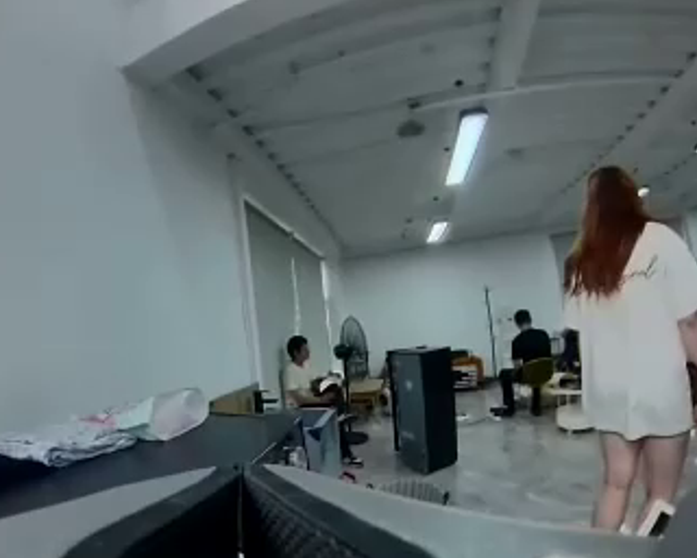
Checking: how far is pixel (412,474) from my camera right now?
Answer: ~101.2 in
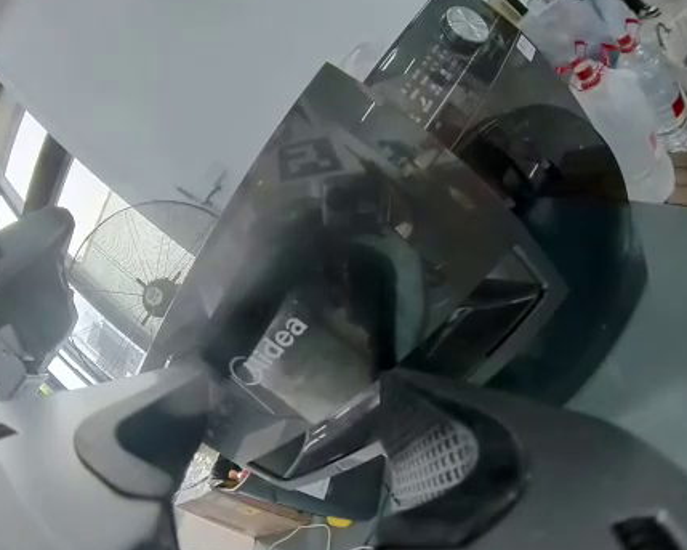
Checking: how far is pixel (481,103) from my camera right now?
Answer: ~10.0 in
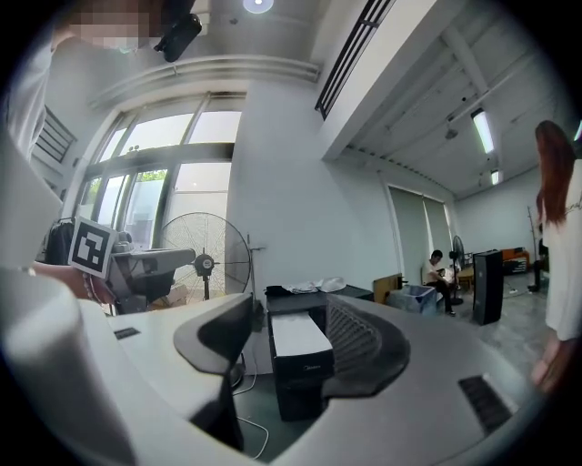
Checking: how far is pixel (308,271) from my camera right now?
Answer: ~54.1 in
